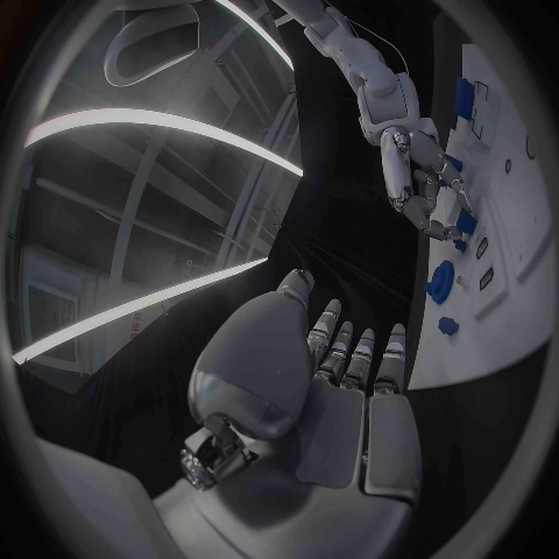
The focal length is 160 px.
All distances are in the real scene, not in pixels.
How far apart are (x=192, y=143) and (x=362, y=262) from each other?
231.9cm

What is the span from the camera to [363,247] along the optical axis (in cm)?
99.6

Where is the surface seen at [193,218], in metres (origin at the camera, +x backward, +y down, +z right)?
(-1.991, -0.699, -1.249)

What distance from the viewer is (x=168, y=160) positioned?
1.48 meters

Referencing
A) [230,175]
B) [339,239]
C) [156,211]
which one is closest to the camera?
[339,239]

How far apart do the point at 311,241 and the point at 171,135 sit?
200.4 centimetres

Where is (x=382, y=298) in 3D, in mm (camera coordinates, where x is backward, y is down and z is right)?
(-782, 82, 551)

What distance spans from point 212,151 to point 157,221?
109.6cm

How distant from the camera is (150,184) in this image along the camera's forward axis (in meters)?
1.35

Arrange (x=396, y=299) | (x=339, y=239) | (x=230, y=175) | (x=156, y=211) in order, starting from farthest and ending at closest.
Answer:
(x=230, y=175) → (x=156, y=211) → (x=339, y=239) → (x=396, y=299)

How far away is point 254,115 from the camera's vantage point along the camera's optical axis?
2.04m

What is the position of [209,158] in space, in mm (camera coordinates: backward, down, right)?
(-1905, -1394, -1055)

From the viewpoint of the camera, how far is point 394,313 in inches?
27.69

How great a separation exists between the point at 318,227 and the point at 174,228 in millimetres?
1862

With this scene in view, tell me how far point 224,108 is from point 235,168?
784mm

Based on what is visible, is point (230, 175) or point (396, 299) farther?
point (230, 175)

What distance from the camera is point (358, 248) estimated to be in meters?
1.02

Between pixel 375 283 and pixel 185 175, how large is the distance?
7.727 feet

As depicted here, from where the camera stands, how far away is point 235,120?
1.91 m

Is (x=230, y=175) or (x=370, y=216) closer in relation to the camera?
(x=370, y=216)

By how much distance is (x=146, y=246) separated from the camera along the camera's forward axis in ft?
5.35

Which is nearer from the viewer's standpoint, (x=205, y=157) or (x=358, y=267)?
(x=358, y=267)

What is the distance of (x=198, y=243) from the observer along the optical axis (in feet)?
7.11
